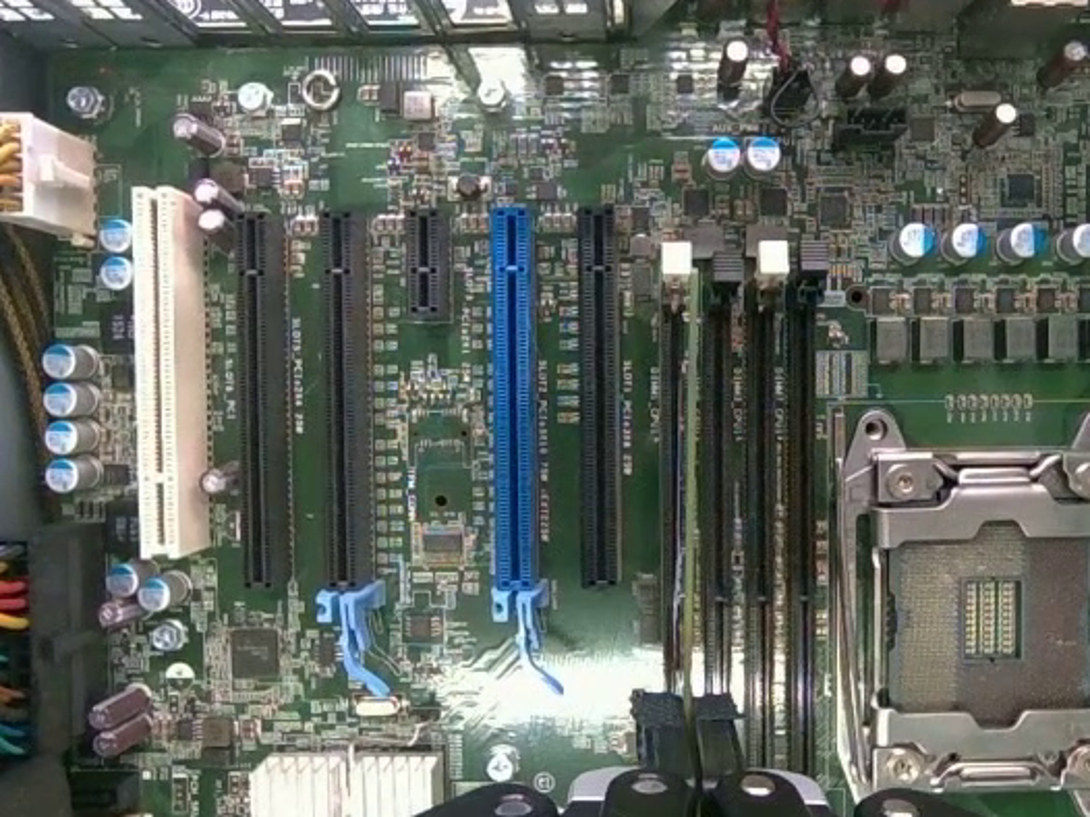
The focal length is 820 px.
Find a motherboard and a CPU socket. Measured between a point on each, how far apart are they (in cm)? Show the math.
Motherboard: pixel (570, 386), depth ≈ 20.1 cm
CPU socket: pixel (999, 666), depth ≈ 20.0 cm
Offset across the image ≈ 12.6 cm
Depth offset = 20.1 - 20.0 = 0.1 cm
Total distance = √(offset across the image² + depth offset²) = √(12.6² + 0.1²) = 12.6 cm
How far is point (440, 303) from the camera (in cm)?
19.4
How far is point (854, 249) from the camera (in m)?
0.200
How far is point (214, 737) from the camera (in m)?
0.202
